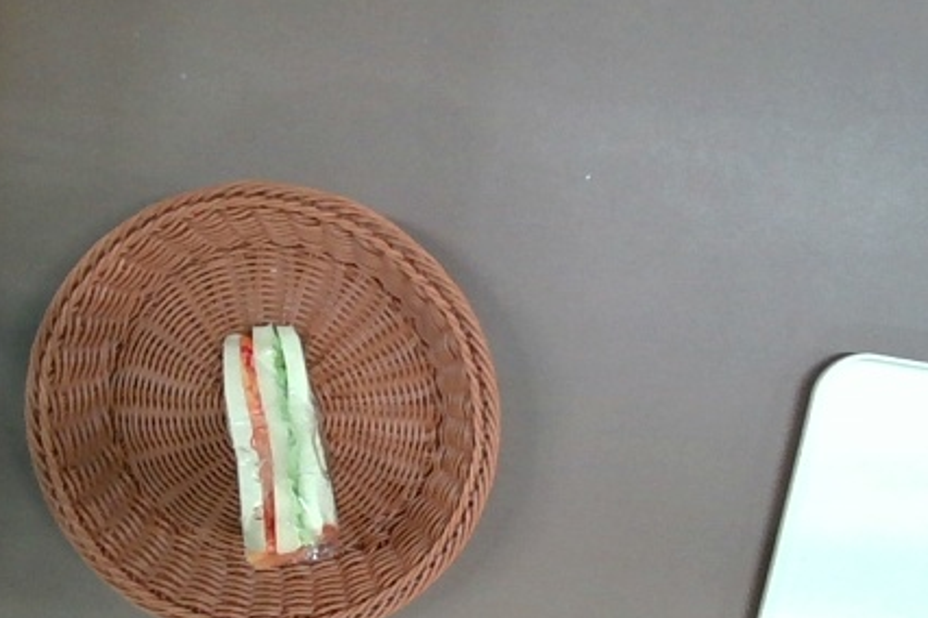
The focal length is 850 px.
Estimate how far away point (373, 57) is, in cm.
53.6
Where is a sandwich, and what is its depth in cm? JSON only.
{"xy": [275, 447], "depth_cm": 49.0}
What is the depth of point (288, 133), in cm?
54.4
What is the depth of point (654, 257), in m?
0.559
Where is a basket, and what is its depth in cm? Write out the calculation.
Position in the image: (142, 516)
Edges: (25, 413), (499, 413)
Size in pixels = 499 - 25 = 474 px
True size ≈ 29.6 cm
Depth = focal length × true size / size in pixels = 850 × 29.6 / 474 = 53.1 cm
